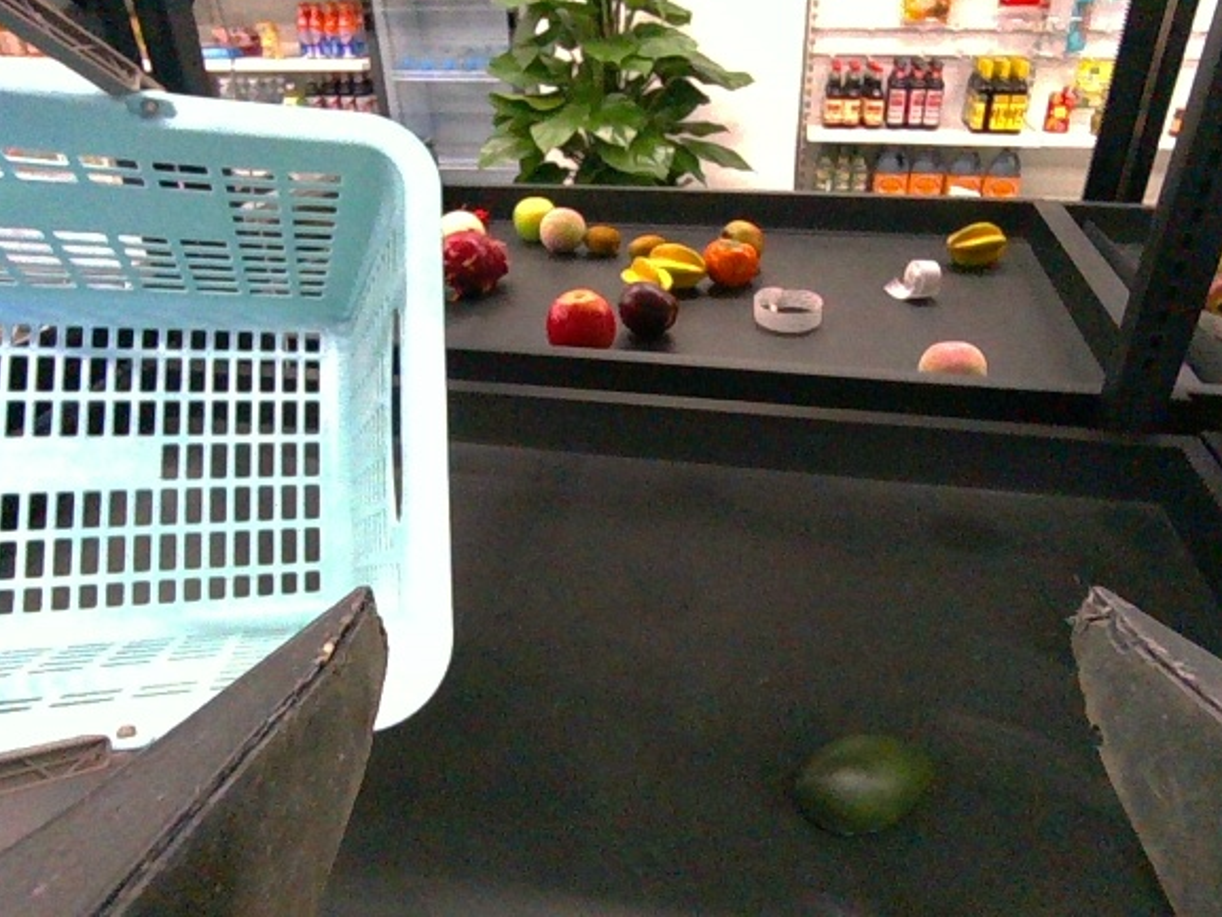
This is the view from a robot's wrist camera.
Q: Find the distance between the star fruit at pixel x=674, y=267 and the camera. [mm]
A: 1311 millimeters
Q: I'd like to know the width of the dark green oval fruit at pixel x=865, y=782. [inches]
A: 3.0 inches
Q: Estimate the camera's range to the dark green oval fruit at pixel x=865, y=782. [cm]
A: 53.0 centimeters
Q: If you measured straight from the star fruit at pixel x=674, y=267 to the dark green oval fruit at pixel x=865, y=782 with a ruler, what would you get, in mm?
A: 913 millimeters
